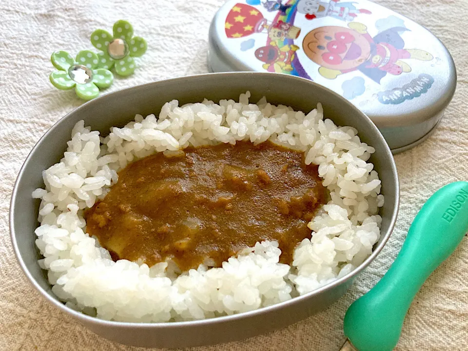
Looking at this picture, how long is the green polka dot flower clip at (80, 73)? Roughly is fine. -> 1 in.
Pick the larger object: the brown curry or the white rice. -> The white rice.
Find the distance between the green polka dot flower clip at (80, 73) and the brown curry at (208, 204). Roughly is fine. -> 4 in.
